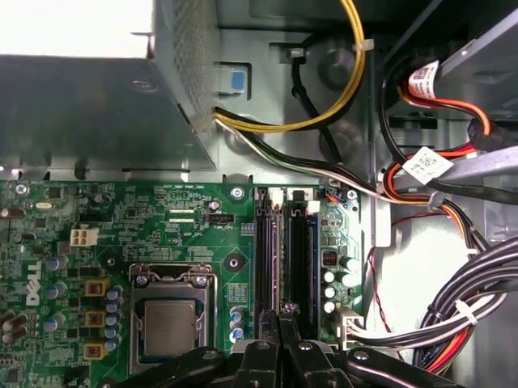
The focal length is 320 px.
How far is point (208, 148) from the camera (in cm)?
15.8
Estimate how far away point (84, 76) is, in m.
0.07
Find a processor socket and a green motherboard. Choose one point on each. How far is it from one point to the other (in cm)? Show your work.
Processor socket: at (171, 324), depth ≈ 19.0 cm
Green motherboard: at (163, 219), depth ≈ 20.0 cm
Difference in the image plane ≈ 6.2 cm
Depth difference = 20.0 − 19.0 = 1.0 cm
Distance = √(difference in the image plane² + depth difference²) = √(6.2² + 1.0²) = 6.3 cm
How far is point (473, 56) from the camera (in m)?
0.13
